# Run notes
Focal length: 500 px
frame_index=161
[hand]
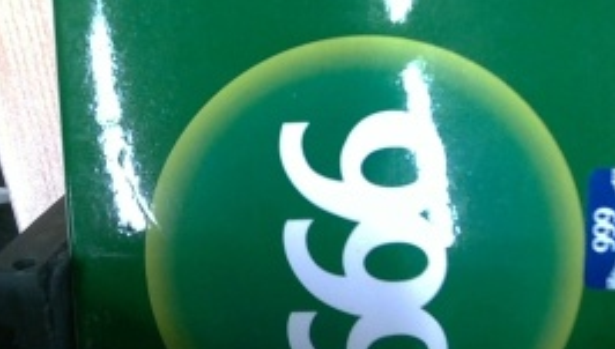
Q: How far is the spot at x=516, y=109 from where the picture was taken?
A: ~6.5 cm
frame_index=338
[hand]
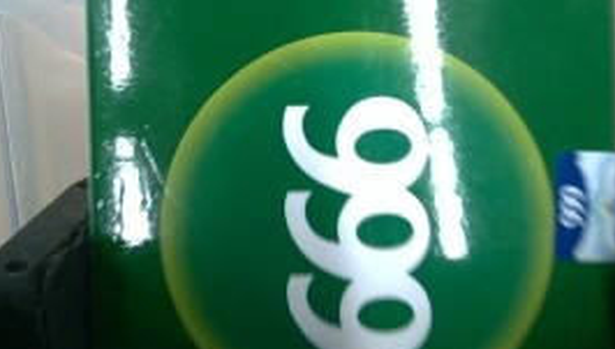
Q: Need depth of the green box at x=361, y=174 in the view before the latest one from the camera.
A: ~6.5 cm
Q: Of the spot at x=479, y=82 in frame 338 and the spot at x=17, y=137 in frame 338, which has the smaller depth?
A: the spot at x=479, y=82 in frame 338
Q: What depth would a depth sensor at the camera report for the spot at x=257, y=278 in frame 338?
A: ~6.8 cm
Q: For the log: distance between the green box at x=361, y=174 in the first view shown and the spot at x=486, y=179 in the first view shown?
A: ~1.6 cm
